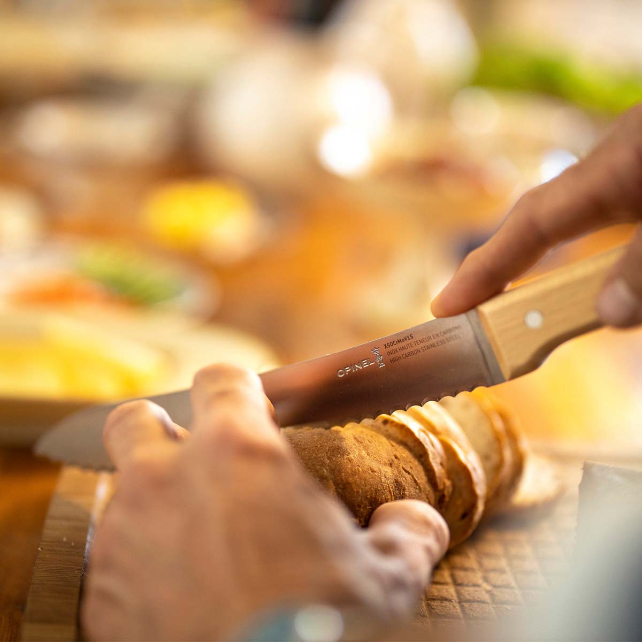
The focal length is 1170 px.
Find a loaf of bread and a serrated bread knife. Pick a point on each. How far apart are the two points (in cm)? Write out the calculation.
Loaf of bread: at (423, 459), depth ≈ 55.4 cm
Serrated bread knife: at (398, 365), depth ≈ 52.4 cm
Difference across the image ≈ 4.8 cm
Depth difference = 55.4 - 52.4 = 3.0 cm
Total distance = √(difference across the image² + depth difference²) = √(4.8² + 3.0²) = 5.7 cm
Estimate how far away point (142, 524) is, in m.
0.435
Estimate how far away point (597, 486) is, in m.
0.544
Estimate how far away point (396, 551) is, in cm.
45.0
